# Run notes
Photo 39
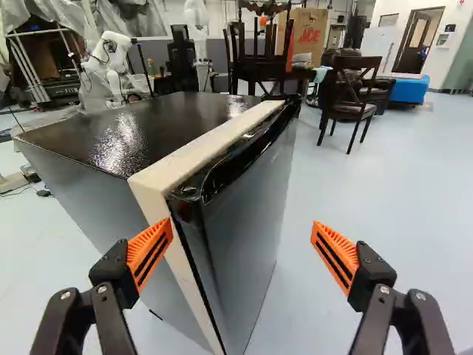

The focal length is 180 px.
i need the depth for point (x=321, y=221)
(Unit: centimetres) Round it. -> 118 cm
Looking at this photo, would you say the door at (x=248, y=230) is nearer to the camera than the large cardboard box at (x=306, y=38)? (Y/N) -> Y
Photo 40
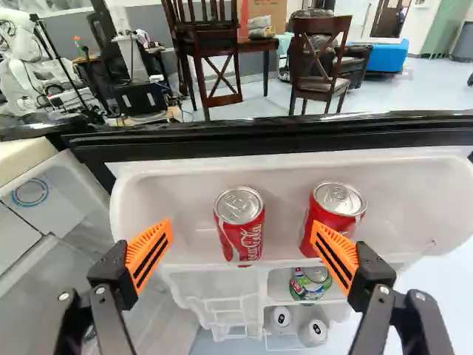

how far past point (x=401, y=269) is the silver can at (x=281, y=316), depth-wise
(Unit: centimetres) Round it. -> 29 cm
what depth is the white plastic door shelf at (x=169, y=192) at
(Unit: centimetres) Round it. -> 23 cm
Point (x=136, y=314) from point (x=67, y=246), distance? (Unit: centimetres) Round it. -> 29 cm
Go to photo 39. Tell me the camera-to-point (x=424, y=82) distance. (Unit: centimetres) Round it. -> 300 cm
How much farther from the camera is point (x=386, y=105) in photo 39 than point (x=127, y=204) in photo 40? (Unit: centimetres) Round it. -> 263 cm
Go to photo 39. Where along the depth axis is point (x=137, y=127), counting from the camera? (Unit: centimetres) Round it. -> 31 cm
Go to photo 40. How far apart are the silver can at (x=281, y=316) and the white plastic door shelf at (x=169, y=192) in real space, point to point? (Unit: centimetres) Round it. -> 56 cm
